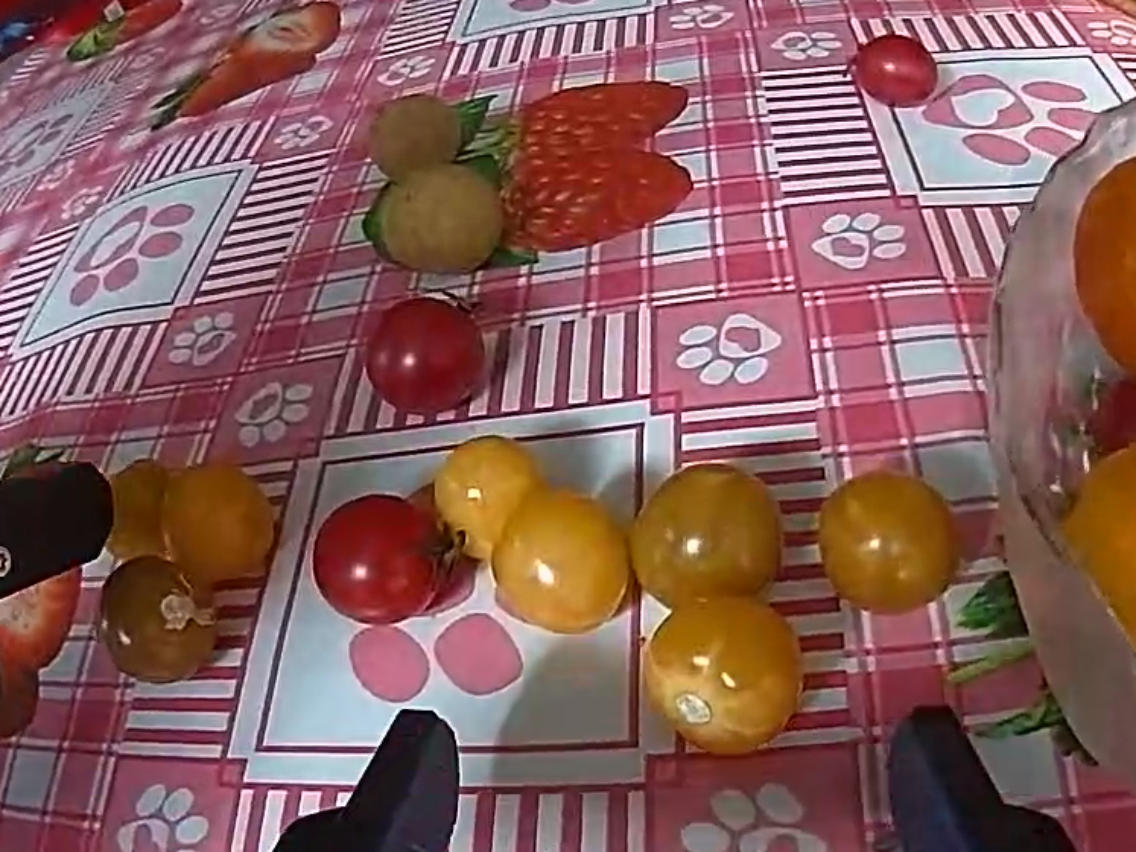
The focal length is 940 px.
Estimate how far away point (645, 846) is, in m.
0.125
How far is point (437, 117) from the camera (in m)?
0.220
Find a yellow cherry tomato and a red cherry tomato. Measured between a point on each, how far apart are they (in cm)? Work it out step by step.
Yellow cherry tomato: pixel (723, 667), depth ≈ 12.0 cm
Red cherry tomato: pixel (428, 358), depth ≈ 16.8 cm
Gap across the image ≈ 7.0 cm
Depth gap = 16.8 − 12.0 = 4.8 cm
Distance = √(gap across the image² + depth gap²) = √(7.0² + 4.8²) = 8.5 cm
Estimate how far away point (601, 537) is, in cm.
13.8
